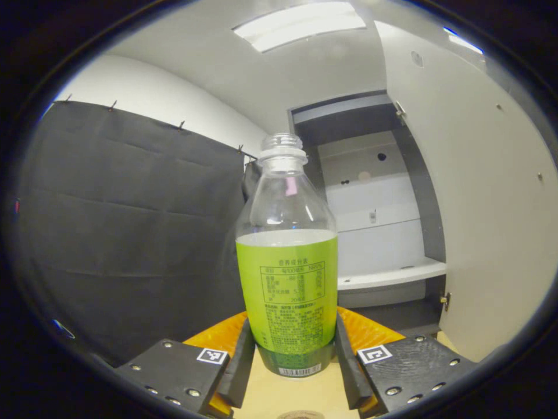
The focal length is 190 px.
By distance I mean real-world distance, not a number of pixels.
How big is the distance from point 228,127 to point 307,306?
2490 mm

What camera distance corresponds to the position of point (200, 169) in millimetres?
1191

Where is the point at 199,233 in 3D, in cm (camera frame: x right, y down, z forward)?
(-48.2, 16.4, 104.4)

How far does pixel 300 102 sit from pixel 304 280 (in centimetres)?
274.7

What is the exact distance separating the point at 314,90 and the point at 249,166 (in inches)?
62.24

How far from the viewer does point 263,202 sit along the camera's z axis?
0.331 feet

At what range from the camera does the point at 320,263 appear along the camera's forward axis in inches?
3.48

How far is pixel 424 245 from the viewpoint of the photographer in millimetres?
537

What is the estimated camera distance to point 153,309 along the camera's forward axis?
0.664m

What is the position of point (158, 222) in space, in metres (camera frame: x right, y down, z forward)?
(-0.662, 0.079, 0.866)

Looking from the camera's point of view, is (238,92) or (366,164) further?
(238,92)

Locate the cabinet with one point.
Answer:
[376, 203]

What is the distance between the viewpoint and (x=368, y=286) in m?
0.381

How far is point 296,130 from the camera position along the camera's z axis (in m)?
0.608

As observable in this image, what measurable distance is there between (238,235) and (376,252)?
68.6 centimetres

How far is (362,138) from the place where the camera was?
0.762 meters

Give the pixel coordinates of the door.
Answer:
(493, 192)

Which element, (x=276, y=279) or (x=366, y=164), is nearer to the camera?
(x=276, y=279)

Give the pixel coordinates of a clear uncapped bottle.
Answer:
(287, 256)
